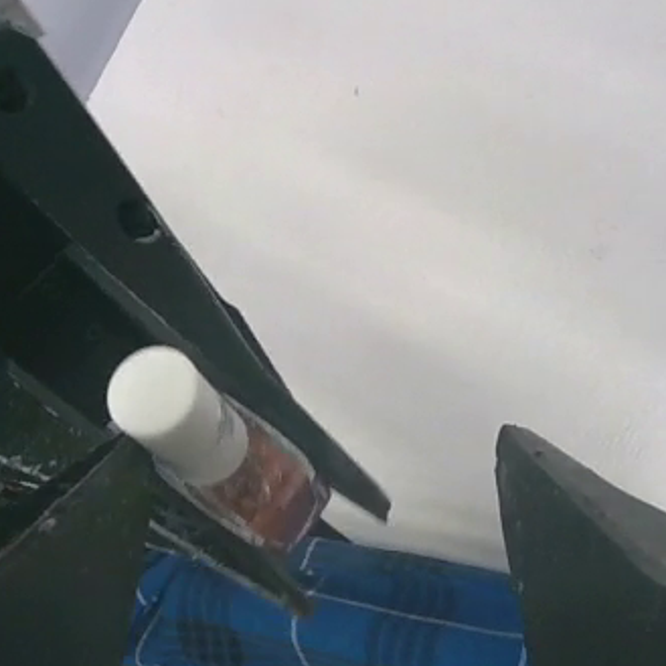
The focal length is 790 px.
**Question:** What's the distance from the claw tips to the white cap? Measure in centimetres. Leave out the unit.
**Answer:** 3.5

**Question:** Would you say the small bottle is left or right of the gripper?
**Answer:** left

